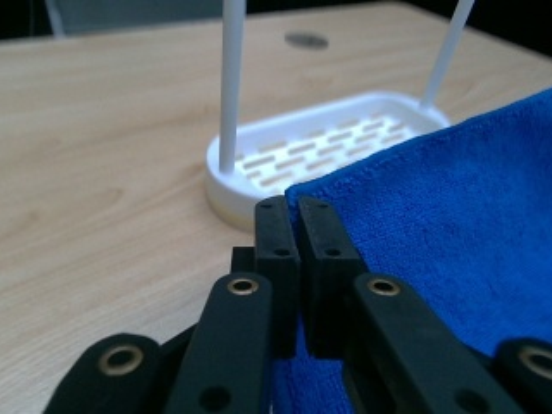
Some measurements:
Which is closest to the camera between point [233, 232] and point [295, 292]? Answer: Closer: point [295, 292]
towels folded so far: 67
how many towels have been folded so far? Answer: 67 towels have been folded so far.
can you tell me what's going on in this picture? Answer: a black gripper is holding a blue cloth near a white rack with a slotted base on a light wooden table.
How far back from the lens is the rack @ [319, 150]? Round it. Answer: Maybe 9 inches.
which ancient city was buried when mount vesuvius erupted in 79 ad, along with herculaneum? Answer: pompeii
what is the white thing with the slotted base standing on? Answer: a light wooden table
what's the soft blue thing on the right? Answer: a cloth or towel
